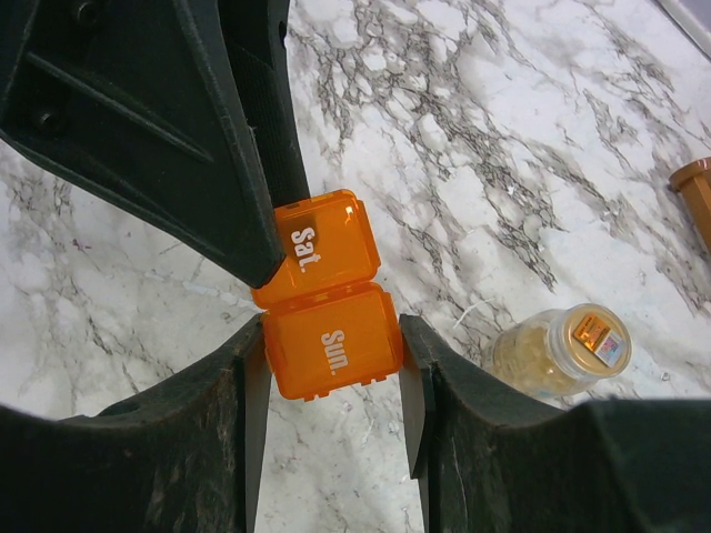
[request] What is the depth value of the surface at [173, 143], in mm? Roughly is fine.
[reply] 114
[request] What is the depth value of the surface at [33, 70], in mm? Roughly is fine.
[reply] 106
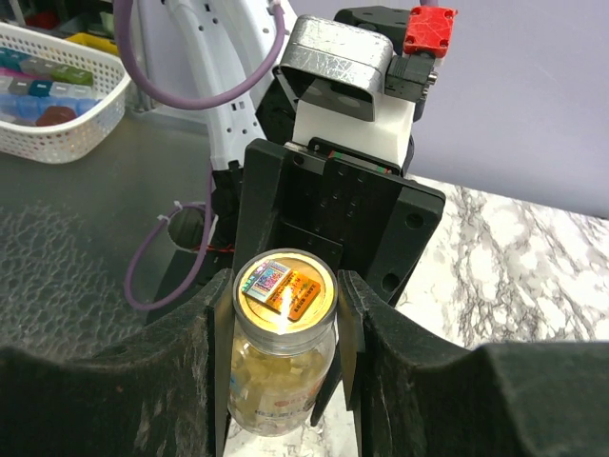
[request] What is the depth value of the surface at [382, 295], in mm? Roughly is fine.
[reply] 183
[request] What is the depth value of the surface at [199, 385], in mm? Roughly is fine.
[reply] 81
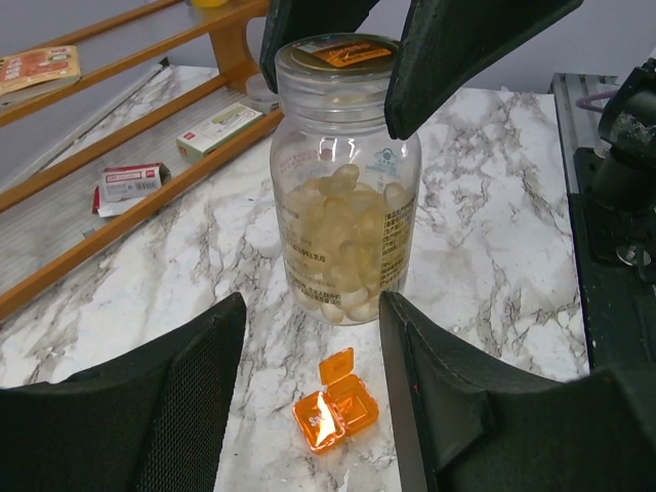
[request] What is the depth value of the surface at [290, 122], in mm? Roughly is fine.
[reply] 114
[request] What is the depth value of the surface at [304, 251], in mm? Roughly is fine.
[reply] 133
